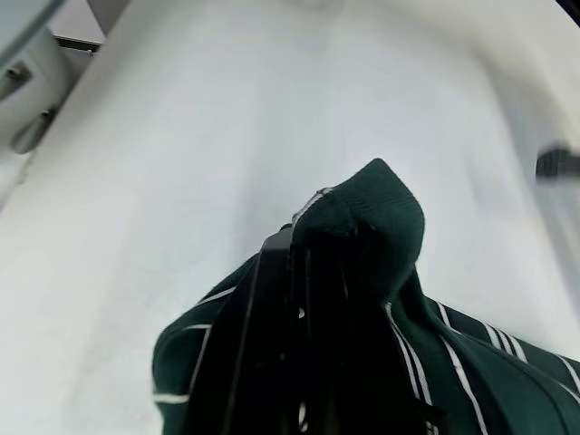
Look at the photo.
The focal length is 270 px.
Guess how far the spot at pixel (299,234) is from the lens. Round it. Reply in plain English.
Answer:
The spot at pixel (299,234) sits 7 cm from the camera.
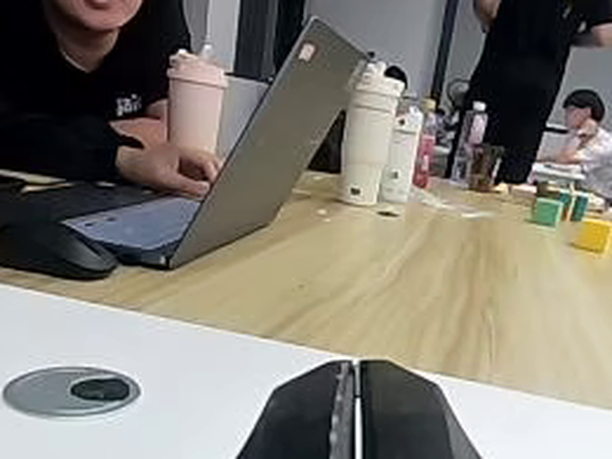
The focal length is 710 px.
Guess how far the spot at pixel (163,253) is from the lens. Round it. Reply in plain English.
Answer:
The spot at pixel (163,253) sits 63 cm from the camera.
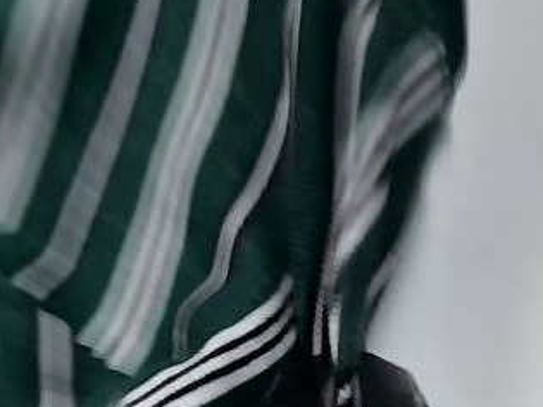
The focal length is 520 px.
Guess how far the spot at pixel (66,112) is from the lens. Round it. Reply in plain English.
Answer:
The spot at pixel (66,112) sits 14 cm from the camera.
